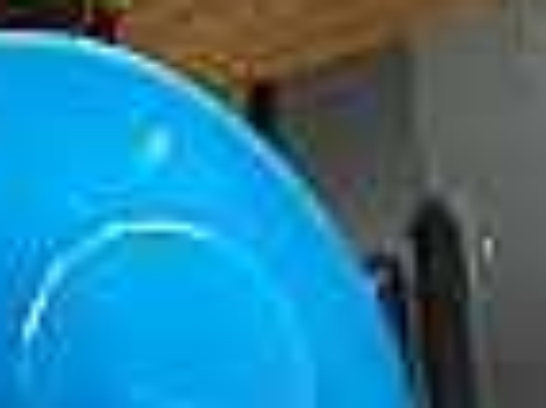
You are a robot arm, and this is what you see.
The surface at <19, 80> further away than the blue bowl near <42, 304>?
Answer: no
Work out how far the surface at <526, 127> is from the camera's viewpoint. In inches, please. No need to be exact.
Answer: approx. 21 inches
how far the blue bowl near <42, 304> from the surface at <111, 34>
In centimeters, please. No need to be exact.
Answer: approx. 92 centimeters
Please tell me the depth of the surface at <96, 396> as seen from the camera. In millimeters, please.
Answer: approx. 199 millimeters
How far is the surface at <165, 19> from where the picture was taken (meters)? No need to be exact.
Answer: approx. 0.99 meters
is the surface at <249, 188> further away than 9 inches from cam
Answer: no
